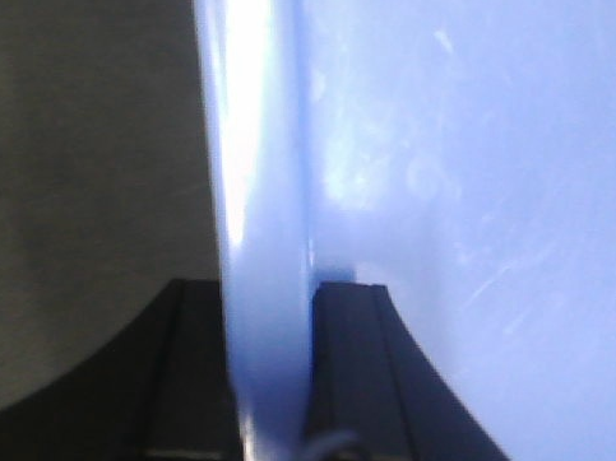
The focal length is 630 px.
Seen from the camera, which is farther off, the blue tray @ <482, 168> or pixel <388, 383>?
Answer: the blue tray @ <482, 168>
what is distance between pixel <45, 213> and the blue tray @ <482, 168>
[centimeters] Round it.
Answer: 22 cm
In this picture, how far from the camera is pixel <605, 232>? [centimeters] Round it.
Answer: 15 cm
